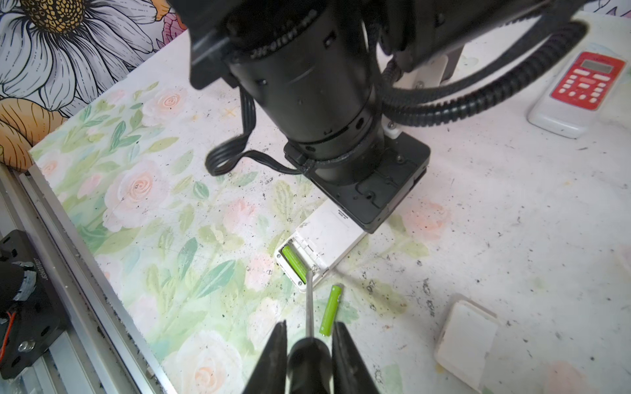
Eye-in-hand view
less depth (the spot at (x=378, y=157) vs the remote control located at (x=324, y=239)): the spot at (x=378, y=157)
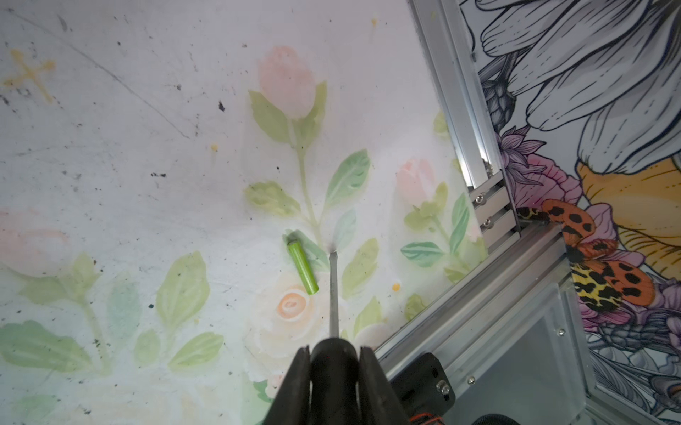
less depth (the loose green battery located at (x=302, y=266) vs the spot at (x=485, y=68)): the loose green battery located at (x=302, y=266)
